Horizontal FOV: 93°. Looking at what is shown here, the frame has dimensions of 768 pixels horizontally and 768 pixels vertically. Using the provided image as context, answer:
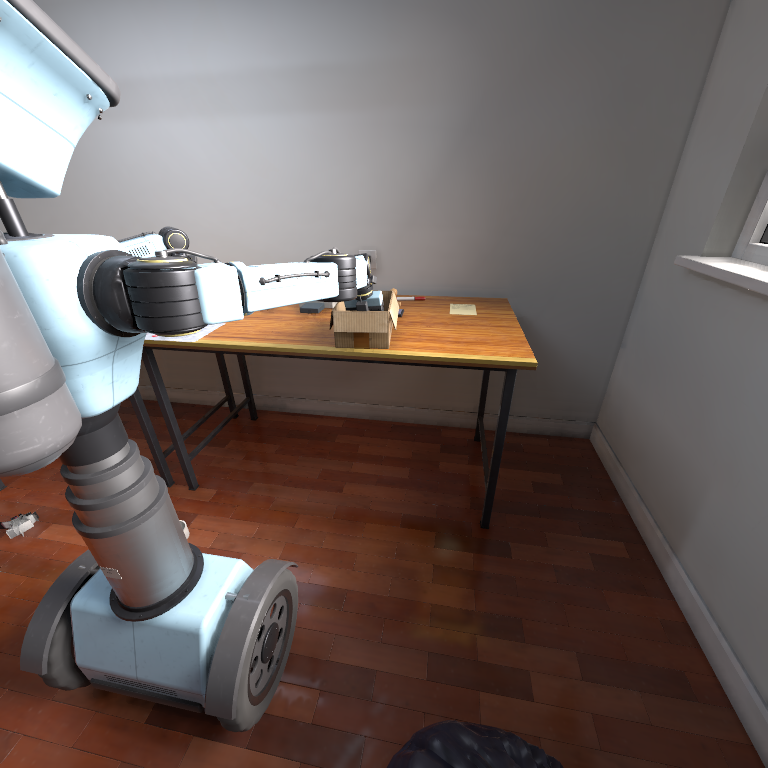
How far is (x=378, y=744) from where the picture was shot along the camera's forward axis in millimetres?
876

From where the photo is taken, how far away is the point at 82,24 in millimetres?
1464

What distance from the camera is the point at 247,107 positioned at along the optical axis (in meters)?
1.501

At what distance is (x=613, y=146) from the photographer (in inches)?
53.35

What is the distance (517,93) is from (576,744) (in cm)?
199.8

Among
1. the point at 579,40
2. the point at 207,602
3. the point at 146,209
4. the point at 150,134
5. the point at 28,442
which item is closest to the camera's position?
the point at 28,442

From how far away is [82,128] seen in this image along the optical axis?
1.757 feet

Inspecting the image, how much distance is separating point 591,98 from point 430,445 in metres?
1.564

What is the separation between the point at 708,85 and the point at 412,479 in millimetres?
1800

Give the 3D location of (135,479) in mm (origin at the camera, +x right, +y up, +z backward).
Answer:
(-486, -187, -706)

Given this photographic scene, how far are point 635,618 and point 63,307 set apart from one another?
1603 mm

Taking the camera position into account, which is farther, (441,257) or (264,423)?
(264,423)

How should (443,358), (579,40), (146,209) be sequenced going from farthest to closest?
(146,209)
(579,40)
(443,358)

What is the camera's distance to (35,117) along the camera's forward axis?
1.593ft

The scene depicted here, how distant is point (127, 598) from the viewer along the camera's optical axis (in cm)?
77.5

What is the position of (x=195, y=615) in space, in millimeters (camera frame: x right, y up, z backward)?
(-413, -508, -791)

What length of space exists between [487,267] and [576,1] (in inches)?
34.51

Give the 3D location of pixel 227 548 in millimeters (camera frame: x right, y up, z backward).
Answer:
(-592, -622, -1364)

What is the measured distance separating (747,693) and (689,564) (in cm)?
32.4

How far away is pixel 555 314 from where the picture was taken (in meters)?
1.675

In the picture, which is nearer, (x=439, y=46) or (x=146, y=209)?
(x=439, y=46)

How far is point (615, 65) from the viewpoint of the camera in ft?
4.107

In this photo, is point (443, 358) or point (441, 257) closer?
point (443, 358)
